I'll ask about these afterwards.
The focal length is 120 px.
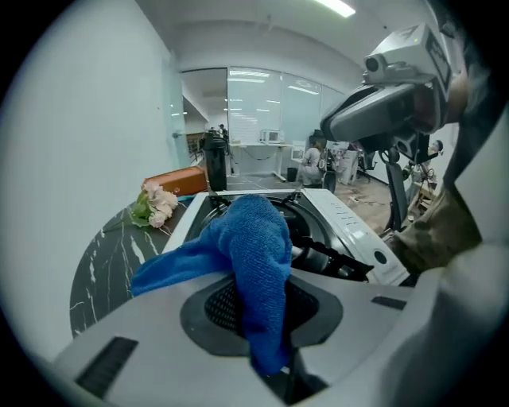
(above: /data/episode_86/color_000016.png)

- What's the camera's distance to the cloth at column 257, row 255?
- 0.2 ft
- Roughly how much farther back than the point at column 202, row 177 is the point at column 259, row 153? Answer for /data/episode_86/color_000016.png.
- 6.7 ft
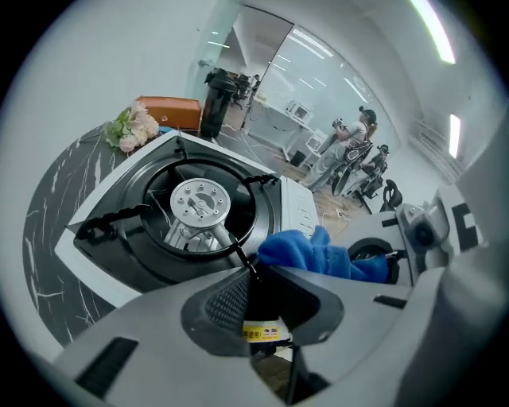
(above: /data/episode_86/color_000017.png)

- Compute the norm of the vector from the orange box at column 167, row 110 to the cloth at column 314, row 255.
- 1.7 ft
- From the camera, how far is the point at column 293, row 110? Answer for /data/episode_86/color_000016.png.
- 7.6 ft
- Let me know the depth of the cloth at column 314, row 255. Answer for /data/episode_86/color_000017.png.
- 0.3 ft
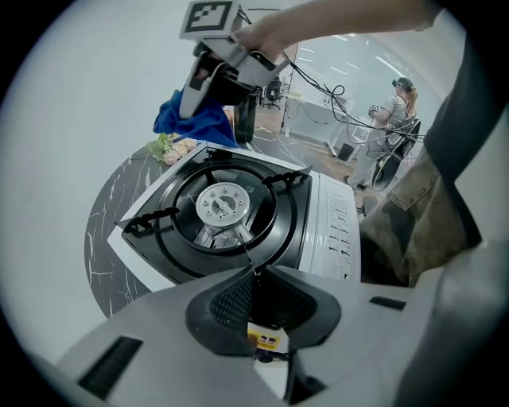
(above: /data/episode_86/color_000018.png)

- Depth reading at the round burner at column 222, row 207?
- 0.5 ft
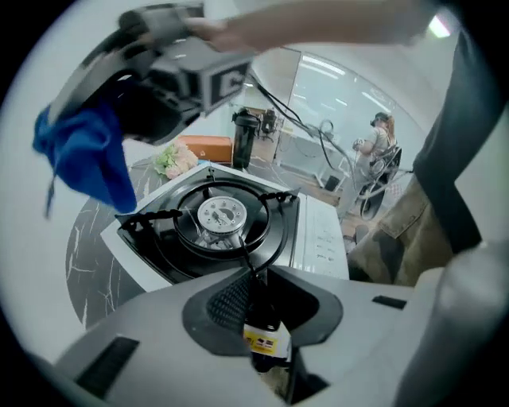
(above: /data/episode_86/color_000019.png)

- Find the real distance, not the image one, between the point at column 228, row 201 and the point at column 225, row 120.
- 6.6 ft
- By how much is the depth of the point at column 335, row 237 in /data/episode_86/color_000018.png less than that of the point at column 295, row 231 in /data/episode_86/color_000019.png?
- 0.1 ft
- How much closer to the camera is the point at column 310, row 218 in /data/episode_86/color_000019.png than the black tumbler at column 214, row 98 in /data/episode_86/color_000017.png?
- 0.3 ft
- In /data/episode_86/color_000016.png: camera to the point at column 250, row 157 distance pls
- 8.2 ft
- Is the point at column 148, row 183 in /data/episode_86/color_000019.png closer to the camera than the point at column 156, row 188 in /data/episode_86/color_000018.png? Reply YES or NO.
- NO
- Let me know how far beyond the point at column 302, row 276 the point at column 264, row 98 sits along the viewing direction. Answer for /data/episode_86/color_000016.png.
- 6.6 ft
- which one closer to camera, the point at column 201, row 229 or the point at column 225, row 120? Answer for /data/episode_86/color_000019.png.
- the point at column 201, row 229
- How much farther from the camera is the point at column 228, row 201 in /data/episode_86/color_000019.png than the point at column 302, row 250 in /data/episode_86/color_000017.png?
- 0.3 ft
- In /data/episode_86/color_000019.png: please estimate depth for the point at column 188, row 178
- 0.7 ft
